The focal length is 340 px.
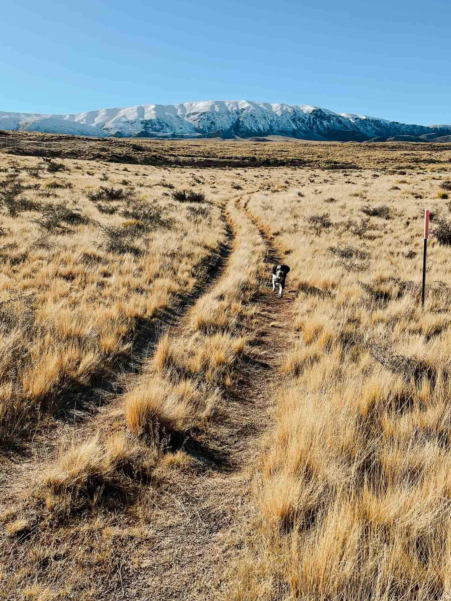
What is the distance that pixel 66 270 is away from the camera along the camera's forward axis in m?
8.58

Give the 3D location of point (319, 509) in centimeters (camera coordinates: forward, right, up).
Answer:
(257, 72, -159)

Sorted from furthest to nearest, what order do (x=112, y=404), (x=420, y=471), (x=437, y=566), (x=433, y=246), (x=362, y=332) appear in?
(x=433, y=246), (x=362, y=332), (x=112, y=404), (x=420, y=471), (x=437, y=566)

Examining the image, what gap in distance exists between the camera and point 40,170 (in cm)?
3396

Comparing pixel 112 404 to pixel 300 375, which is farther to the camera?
pixel 300 375

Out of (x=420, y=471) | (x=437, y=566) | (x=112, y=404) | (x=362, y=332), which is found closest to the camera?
(x=437, y=566)

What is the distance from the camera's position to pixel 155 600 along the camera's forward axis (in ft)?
6.90

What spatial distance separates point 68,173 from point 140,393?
3659cm

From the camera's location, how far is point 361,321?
685cm

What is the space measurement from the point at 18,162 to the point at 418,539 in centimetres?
4739

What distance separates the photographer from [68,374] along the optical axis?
4.47 metres

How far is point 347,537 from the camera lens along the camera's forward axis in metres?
2.23

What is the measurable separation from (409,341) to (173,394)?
4.17 metres

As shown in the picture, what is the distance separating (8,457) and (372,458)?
3.36 m

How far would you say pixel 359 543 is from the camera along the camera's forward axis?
2247 mm

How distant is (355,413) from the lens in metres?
3.62

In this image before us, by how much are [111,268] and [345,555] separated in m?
8.52

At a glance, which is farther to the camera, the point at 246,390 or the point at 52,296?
the point at 52,296

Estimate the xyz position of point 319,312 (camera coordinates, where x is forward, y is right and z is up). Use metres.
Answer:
(7.10, 2.00, -0.24)

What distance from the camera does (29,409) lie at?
3804 mm

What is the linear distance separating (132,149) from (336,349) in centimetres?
8558

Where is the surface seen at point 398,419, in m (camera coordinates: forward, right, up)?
(3.66, 1.89, -1.30)

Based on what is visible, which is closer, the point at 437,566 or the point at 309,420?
the point at 437,566
